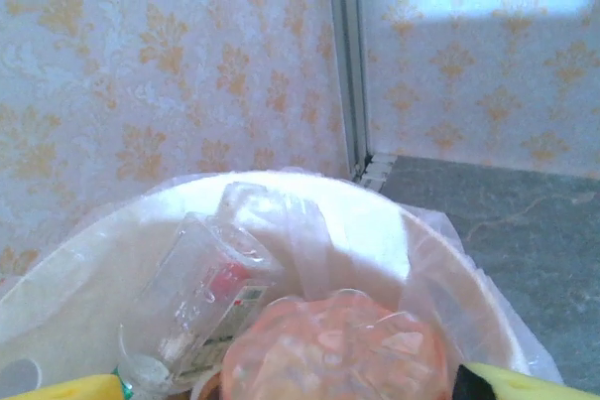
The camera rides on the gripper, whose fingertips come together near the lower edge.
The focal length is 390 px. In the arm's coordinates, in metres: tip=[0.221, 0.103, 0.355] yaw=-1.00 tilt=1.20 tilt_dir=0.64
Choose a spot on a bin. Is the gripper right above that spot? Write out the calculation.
Bin: at (297, 184)
Spot straight below the gripper: below the image
Error right in the image ≈ -0.004 m
Error up in the image ≈ 0.145 m
Image right, in the arm's axes = (cos(yaw), sin(yaw)) = (cos(-1.00), sin(-1.00)) = (0.540, -0.841)
Image up, in the arm's axes = (-sin(yaw), cos(yaw)) = (0.841, 0.540)
Move = error right * image right + error up * image up = -0.004 * (0.540, -0.841) + 0.145 * (0.841, 0.540) = (0.120, 0.082) m
Goal = tip + move = (0.221, 0.103) + (0.120, 0.082) = (0.341, 0.185) m
Length of the move = sqrt(0.120^2 + 0.082^2) = 0.145 m
Lined up (within 0.02 m)? 0.145 >= 0.02, so no
